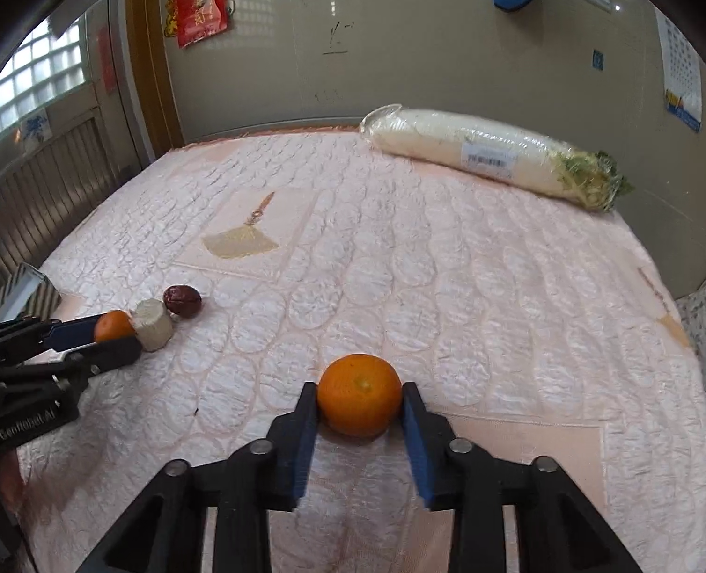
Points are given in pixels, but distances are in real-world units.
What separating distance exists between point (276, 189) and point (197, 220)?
8.8 centimetres

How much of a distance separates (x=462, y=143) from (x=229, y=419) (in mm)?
317

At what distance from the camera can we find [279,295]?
0.174m

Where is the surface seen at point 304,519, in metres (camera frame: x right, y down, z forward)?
(-0.020, 0.091, 0.085)

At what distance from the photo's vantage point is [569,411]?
10.6cm

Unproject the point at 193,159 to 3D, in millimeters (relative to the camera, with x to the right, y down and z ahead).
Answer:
(-283, -236, 426)

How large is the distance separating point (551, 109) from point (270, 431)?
0.717 meters

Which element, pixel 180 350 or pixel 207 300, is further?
pixel 207 300

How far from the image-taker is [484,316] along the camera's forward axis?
0.155 meters

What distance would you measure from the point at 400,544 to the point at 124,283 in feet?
0.893

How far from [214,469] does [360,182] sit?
276 millimetres

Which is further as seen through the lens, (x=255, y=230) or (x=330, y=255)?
(x=255, y=230)

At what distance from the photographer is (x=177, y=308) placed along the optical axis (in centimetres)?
15.4

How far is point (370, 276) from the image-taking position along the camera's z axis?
0.183m

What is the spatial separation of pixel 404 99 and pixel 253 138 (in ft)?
1.045

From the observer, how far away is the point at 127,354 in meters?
0.135

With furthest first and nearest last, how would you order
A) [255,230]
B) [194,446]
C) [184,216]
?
1. [184,216]
2. [255,230]
3. [194,446]

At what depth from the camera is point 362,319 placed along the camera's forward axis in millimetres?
158

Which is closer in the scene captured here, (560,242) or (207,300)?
(207,300)

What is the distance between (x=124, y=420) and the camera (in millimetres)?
112

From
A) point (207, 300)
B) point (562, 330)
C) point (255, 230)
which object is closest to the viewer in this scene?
point (562, 330)

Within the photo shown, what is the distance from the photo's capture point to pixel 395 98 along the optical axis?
0.520 metres

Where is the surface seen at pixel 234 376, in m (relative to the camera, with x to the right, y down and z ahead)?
(-0.061, 0.045, 0.134)
